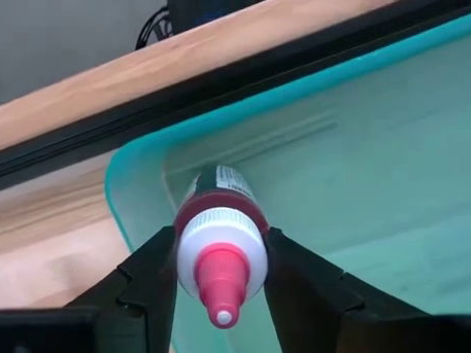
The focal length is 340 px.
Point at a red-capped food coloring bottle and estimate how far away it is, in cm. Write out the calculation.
Location: (220, 224)
Endpoints: (178, 246), (264, 246)
Span in the image = 264 - 178 = 86 px
True span: about 2.3 cm
Depth = focal length * true span / span in the image = 340 * 2.3 / 86 = 9.1 cm
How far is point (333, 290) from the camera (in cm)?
6.7
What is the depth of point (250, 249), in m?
0.090
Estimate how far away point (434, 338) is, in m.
0.041
